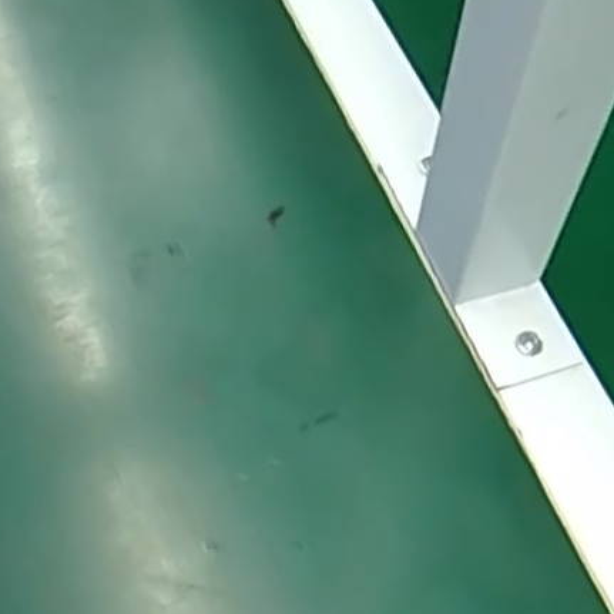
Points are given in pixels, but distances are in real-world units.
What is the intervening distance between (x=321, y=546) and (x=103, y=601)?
0.252 feet

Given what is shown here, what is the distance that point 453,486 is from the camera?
0.360 m

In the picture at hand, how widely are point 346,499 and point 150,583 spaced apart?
0.247 feet

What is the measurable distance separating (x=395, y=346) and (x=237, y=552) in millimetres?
102

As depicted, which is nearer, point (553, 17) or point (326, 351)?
point (553, 17)

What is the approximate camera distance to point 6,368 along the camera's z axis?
1.238 ft

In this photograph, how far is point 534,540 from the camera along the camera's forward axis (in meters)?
0.351

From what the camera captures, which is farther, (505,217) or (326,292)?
(326,292)

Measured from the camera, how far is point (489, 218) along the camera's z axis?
14.03 inches

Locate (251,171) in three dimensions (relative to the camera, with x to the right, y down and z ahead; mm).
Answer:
(-24, -57, 433)

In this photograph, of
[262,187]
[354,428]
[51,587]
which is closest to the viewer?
[51,587]

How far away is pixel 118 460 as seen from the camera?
35.9 centimetres

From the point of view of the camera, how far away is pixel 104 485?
0.353 metres

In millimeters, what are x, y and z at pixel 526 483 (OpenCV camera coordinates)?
(81, 65, 363)

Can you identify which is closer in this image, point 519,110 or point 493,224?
point 519,110

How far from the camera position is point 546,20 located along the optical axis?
0.938 feet

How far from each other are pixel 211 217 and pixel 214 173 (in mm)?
25

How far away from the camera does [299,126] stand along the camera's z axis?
44.5 centimetres

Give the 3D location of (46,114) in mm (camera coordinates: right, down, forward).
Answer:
(-115, -84, 447)

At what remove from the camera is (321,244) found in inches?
16.10

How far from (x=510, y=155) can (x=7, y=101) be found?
9.18 inches

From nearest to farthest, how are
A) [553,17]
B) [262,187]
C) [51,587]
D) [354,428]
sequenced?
[553,17] < [51,587] < [354,428] < [262,187]

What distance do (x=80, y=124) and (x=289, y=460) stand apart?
0.612 feet
